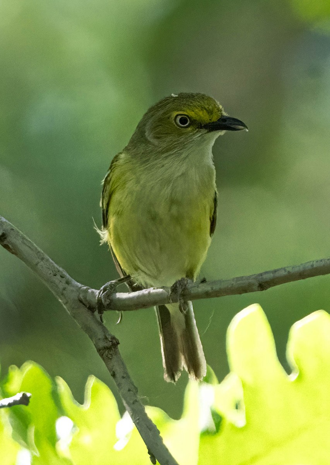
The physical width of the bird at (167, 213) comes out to 4.1 centimetres.
